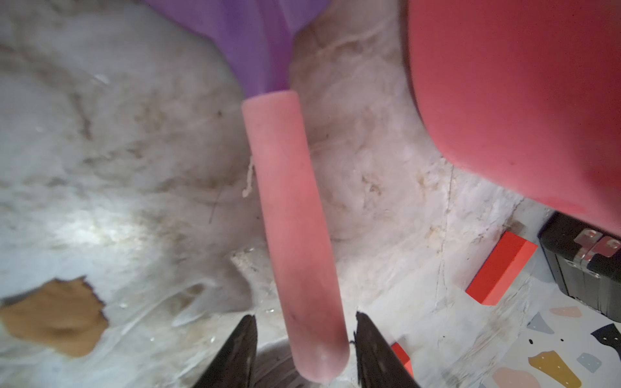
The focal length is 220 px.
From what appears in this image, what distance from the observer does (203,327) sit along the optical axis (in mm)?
98

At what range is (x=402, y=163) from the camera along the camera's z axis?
0.11 metres

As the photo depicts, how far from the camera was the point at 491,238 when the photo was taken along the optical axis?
177 millimetres

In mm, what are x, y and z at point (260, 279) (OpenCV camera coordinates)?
(-21, 33, 100)

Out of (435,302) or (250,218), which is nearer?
(250,218)

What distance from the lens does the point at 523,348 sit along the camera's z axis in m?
0.38

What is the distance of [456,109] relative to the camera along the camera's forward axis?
0.241 ft

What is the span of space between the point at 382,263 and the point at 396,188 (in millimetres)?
46

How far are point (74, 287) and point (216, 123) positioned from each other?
69mm

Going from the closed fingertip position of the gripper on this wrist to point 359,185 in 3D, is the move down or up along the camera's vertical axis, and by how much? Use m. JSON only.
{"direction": "up", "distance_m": 0.058}

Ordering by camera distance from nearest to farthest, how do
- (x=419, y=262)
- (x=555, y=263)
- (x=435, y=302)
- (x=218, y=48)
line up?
(x=218, y=48) → (x=419, y=262) → (x=435, y=302) → (x=555, y=263)

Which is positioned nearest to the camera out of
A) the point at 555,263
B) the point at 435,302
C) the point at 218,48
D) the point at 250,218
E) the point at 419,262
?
the point at 218,48

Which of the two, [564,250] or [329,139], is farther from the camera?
[564,250]

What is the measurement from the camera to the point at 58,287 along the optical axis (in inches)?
2.74

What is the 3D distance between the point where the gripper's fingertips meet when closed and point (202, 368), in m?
0.06

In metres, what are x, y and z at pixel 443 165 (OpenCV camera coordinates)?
(0.076, -0.019, 0.120)

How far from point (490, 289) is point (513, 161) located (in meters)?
0.16

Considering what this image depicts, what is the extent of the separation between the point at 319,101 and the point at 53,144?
7.7 cm

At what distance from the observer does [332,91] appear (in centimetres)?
8.1

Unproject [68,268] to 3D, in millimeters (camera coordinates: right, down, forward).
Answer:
(-75, 19, 69)

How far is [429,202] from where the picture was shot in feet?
0.42

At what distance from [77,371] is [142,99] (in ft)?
0.32

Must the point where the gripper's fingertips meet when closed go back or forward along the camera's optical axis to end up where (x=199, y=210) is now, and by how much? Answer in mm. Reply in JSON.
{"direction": "back", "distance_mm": 17}

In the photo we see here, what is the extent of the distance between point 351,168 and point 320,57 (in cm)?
4.2

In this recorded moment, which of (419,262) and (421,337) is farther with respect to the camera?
(421,337)

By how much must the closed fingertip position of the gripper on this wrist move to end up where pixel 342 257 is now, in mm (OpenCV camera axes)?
(19, -23, 21)

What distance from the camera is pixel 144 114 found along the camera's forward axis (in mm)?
62
